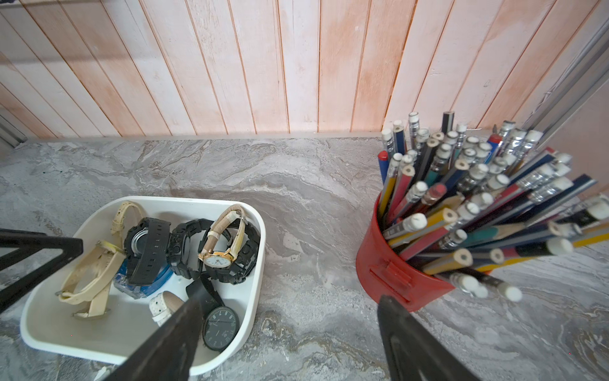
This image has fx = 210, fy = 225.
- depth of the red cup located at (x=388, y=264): 18.6cm
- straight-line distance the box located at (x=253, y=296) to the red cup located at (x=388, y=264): 13.0cm
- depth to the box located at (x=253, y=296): 20.9cm
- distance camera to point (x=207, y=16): 33.9cm
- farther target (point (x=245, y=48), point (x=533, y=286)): Point (x=245, y=48)
